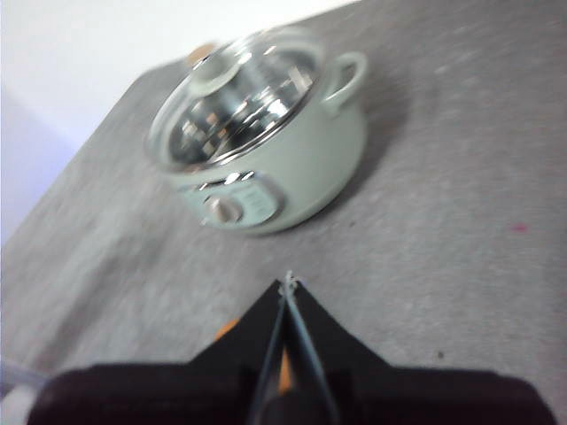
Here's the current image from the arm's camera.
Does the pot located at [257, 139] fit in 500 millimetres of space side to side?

yes

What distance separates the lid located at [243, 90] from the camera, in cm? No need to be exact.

roughly 52 centimetres

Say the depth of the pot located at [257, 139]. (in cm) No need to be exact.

roughly 37 centimetres

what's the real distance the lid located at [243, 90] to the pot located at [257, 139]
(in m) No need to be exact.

roughly 0.17 metres

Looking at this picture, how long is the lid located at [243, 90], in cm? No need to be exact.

roughly 22 centimetres

